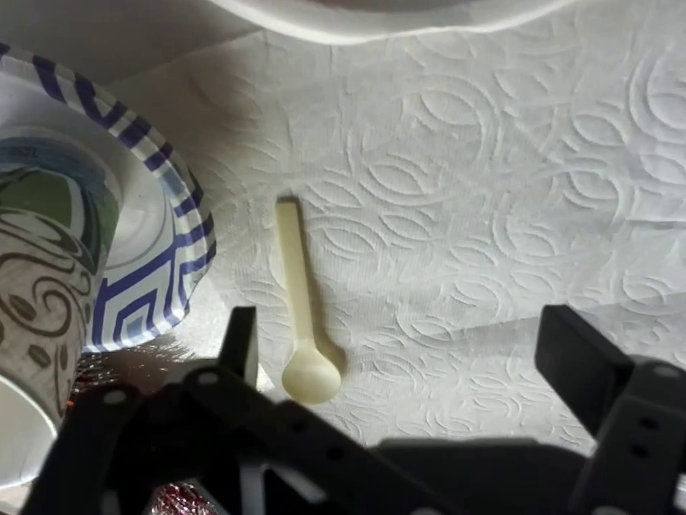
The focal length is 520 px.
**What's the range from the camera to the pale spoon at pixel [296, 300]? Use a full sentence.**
The pale spoon at pixel [296, 300] lies at roughly 26 cm from the camera.

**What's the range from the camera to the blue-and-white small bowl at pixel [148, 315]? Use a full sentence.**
The blue-and-white small bowl at pixel [148, 315] lies at roughly 23 cm from the camera.

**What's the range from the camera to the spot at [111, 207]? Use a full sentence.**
The spot at [111, 207] lies at roughly 21 cm from the camera.

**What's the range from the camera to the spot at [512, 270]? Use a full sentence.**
The spot at [512, 270] lies at roughly 26 cm from the camera.

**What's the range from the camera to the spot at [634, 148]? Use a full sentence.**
The spot at [634, 148] lies at roughly 21 cm from the camera.

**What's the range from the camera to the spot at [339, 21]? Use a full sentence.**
The spot at [339, 21] lies at roughly 17 cm from the camera.

